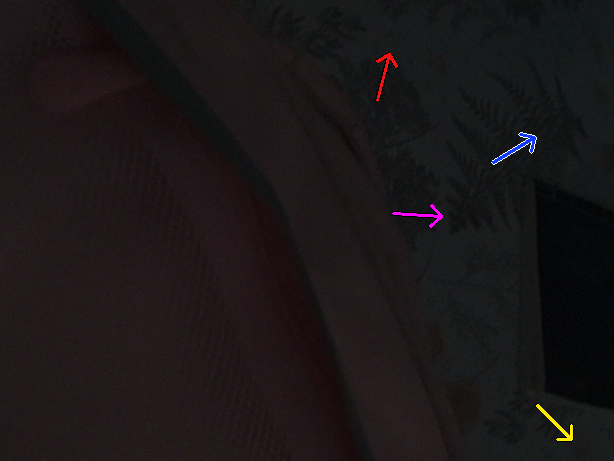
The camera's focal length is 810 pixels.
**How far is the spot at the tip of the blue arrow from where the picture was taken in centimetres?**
52.0

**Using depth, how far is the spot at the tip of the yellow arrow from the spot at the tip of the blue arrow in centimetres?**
18.4

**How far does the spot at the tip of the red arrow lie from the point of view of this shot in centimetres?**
45.4

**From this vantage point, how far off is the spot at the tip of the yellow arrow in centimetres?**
48.8

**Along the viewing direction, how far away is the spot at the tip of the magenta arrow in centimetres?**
45.5

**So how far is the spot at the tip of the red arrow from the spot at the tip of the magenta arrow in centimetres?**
9.3

